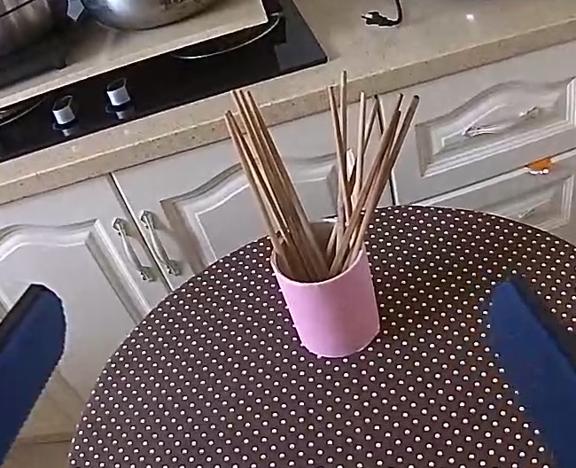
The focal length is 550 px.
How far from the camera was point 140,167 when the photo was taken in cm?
78.1

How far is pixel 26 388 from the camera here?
0.099 metres

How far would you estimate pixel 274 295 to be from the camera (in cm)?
60.3

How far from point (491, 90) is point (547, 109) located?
0.126 metres

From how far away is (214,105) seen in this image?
2.549ft

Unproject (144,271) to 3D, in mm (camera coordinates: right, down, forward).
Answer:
(-244, 69, 916)

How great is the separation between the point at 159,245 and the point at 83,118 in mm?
246

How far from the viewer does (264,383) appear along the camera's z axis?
1.717ft

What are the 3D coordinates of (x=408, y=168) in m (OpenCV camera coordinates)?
(0.194, -0.101, 0.861)

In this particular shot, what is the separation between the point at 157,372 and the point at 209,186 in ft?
1.132

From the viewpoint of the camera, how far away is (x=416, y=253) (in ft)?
1.962

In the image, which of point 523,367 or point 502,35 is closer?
point 523,367

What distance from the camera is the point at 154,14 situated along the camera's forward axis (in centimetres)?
80.2

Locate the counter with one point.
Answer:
(452, 30)

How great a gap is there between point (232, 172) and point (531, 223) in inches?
23.00

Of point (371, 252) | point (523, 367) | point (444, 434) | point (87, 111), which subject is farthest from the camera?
point (87, 111)

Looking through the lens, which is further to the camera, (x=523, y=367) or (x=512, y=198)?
(x=512, y=198)

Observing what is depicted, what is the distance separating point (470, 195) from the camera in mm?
917
